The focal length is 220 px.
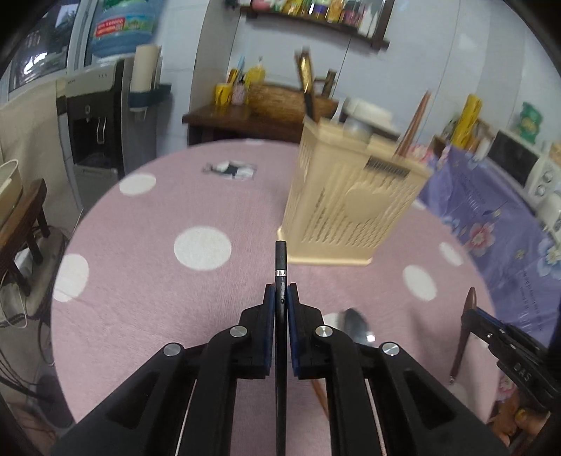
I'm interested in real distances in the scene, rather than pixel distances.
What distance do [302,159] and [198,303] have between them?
0.572 feet

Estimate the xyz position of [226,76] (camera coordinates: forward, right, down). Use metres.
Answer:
(0.895, -0.292, -0.851)

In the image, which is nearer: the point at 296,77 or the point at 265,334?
the point at 265,334

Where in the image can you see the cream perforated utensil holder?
[346,210]

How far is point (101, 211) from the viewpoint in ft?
0.78

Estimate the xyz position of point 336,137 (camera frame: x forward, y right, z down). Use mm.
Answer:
(154, 43, -77)

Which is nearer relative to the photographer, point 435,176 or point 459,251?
point 459,251

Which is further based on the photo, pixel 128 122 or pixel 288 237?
pixel 128 122

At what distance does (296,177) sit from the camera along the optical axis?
227 mm

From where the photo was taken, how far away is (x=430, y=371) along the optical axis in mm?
171

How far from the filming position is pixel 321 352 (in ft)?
0.22

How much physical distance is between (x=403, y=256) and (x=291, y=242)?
20.7 centimetres

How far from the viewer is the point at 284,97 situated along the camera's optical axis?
643mm

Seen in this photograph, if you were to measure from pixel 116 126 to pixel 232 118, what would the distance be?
1.418ft

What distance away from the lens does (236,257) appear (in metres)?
0.24

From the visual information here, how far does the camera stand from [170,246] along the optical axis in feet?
0.76

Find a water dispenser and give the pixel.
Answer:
(94,122)

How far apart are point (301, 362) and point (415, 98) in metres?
1.39

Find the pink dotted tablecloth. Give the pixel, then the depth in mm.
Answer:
(157, 298), 181 mm

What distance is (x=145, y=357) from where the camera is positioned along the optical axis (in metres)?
0.14

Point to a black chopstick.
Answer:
(281,259)

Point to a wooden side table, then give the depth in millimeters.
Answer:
(245,119), 715 millimeters
